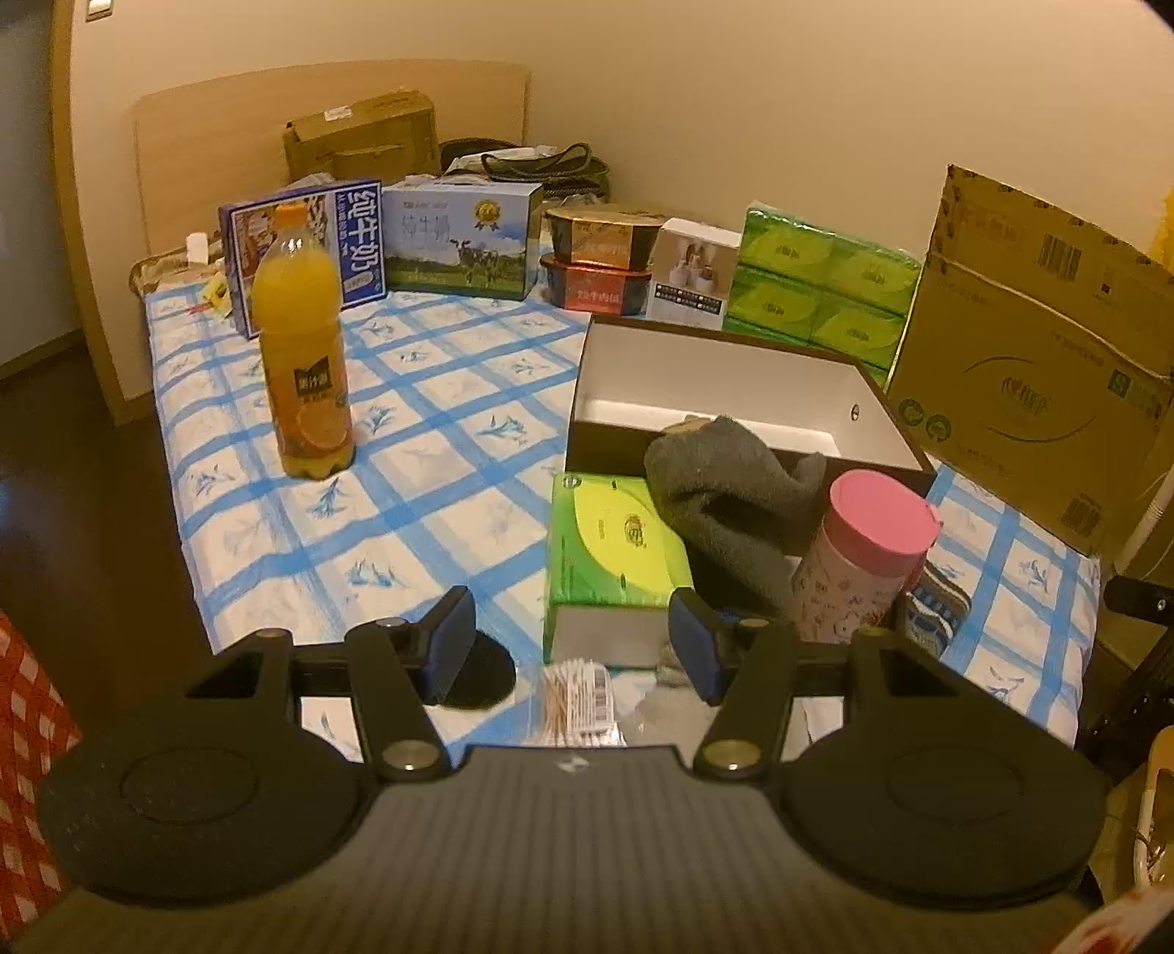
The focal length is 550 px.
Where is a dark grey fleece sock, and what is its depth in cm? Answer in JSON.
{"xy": [719, 485], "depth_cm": 37.5}
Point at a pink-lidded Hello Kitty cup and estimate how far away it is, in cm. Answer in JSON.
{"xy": [878, 531], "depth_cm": 33.1}
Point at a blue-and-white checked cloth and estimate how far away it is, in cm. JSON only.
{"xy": [462, 389], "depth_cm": 68.7}
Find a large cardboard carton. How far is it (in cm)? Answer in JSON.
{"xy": [381, 137], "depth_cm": 125.1}
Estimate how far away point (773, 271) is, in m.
0.711
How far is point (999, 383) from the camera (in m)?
0.548
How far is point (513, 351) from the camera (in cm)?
78.8
